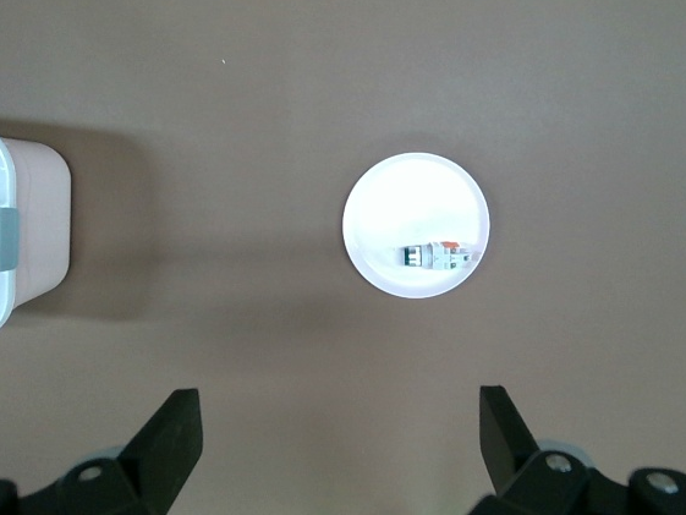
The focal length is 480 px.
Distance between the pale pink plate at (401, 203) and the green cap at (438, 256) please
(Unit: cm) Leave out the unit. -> 8
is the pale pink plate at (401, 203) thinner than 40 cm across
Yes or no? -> yes
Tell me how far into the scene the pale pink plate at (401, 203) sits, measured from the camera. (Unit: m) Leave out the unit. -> 0.61
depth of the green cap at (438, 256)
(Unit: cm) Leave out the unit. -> 58
